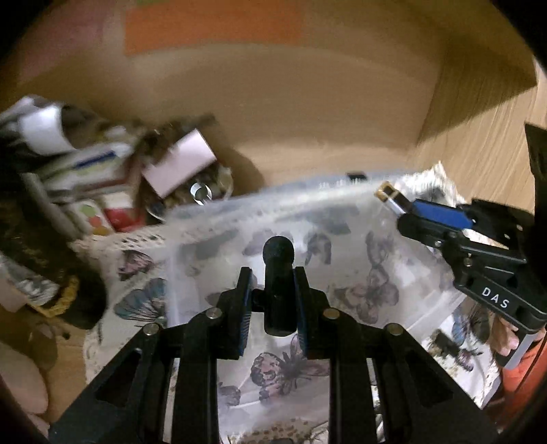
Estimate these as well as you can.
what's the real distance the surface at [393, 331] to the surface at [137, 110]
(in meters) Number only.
0.295
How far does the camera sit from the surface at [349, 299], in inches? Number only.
7.6
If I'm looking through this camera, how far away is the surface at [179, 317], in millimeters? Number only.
106
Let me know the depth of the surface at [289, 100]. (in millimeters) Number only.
246
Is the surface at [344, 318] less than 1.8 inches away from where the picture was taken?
no
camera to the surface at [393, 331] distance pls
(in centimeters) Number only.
6.2
